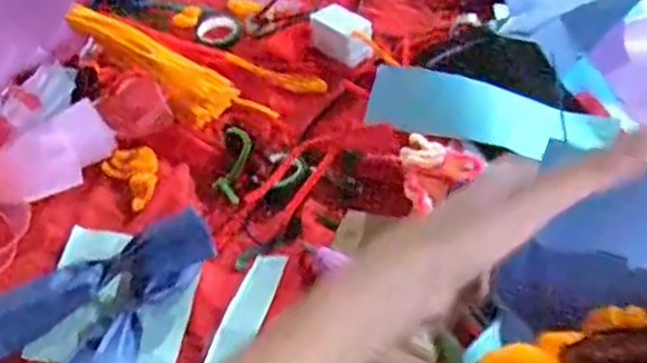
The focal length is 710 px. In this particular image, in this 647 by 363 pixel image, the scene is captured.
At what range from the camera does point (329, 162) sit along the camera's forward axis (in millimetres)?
727

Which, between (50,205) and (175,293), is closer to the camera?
(175,293)

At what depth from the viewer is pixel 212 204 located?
702 mm

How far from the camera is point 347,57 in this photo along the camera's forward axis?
2.679ft

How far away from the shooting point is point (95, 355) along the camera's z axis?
1.872 feet

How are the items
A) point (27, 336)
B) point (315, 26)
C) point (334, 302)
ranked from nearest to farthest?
point (334, 302) < point (27, 336) < point (315, 26)

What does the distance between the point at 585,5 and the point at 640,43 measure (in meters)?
0.071

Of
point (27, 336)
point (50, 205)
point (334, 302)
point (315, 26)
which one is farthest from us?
point (315, 26)

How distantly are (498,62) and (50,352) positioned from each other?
53.4 centimetres

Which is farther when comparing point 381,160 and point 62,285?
point 381,160

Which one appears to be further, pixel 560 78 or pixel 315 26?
pixel 315 26

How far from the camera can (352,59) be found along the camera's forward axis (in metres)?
0.815

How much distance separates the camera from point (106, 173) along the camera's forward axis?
2.403ft

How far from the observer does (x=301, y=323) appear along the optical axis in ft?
0.995

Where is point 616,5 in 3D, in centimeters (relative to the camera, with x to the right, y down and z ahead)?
(31.8, -19.2, 78.6)

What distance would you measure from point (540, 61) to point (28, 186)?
53.8cm

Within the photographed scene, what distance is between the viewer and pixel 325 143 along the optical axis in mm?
743

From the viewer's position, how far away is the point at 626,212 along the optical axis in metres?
0.347

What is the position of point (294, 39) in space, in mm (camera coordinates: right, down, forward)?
(-35, -172, 855)

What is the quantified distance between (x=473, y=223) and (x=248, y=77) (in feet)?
1.827

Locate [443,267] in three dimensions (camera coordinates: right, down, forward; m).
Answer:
(0.052, 0.037, 0.312)

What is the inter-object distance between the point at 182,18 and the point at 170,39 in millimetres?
57

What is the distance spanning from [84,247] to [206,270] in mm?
128
